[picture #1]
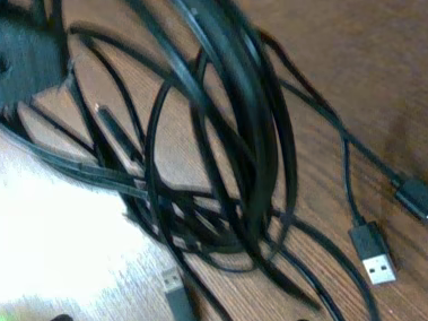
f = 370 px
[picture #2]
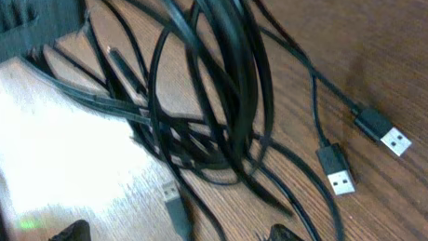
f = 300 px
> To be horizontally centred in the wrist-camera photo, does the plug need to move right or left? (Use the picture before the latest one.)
left
